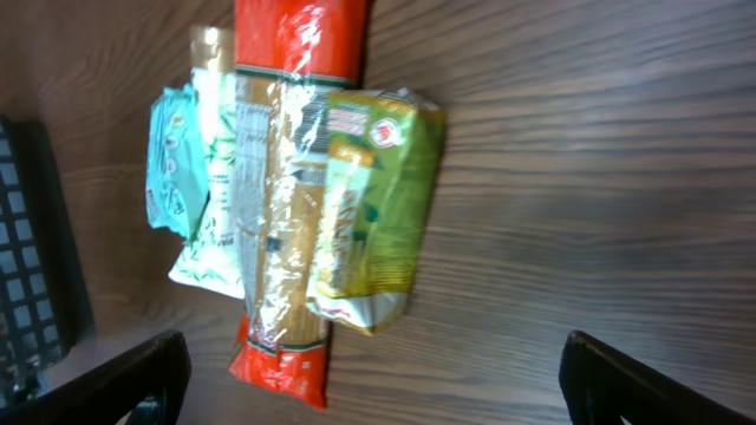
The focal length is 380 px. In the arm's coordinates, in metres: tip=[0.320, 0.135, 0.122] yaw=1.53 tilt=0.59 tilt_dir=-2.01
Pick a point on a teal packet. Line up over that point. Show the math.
Teal packet: pixel (177, 169)
Going straight down, the gripper lands at: (505, 233)
Gap right in the image ≈ -0.240 m
Gap up in the image ≈ 0.022 m
Image right, in the arm's axes = (cos(yaw), sin(yaw)) = (cos(1.53), sin(1.53)) = (0.041, 0.999)
Image up, in the arm's axes = (-sin(yaw), cos(yaw)) = (-0.999, 0.041)
Move = gap right · image right + gap up · image up = -0.240 · (0.041, 0.999) + 0.022 · (-0.999, 0.041) = (-0.032, -0.239) m
Target = tip + move = (0.320, 0.135) + (-0.032, -0.239) = (0.288, -0.104) m
Length of the move = √((-0.032)² + (-0.239)²) = 0.241 m
Lined up before the move (within 0.02 m)? 0.241 ≥ 0.02, so no
